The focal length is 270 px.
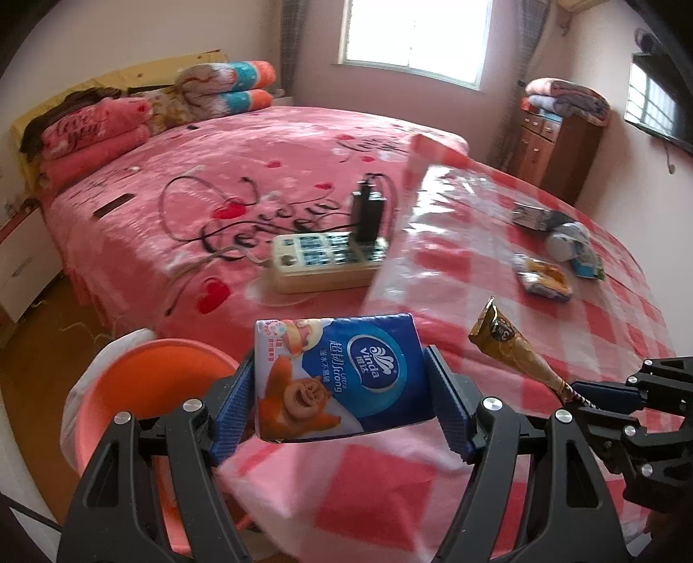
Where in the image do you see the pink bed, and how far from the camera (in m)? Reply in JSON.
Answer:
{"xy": [243, 173], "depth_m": 0.624}

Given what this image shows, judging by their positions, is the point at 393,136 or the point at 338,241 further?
the point at 393,136

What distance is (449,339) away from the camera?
0.596ft

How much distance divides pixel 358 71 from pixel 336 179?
234.8 cm

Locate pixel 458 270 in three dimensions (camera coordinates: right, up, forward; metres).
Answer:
(0.111, 0.012, 0.237)

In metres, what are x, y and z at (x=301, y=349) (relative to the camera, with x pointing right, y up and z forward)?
(-0.016, -0.027, 0.103)

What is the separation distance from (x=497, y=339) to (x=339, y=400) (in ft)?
0.289

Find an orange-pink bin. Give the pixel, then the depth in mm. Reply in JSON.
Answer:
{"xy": [143, 385], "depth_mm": 223}

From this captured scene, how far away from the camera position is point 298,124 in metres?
1.068

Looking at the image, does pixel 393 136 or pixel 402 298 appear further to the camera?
pixel 393 136

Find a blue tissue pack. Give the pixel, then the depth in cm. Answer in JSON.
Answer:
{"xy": [336, 374], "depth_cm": 9.8}

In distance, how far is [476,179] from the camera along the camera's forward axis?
1.383 feet

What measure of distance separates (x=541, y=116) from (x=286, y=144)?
1.727 m

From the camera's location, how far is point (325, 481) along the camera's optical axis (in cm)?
11.0

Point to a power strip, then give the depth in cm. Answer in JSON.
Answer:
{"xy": [325, 260], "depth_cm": 33.9}

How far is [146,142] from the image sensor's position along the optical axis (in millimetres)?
991

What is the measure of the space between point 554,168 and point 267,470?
1804 mm

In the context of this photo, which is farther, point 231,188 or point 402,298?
point 231,188

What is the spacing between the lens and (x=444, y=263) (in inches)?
9.51

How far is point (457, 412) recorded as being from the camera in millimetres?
73

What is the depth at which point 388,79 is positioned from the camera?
6.552 ft
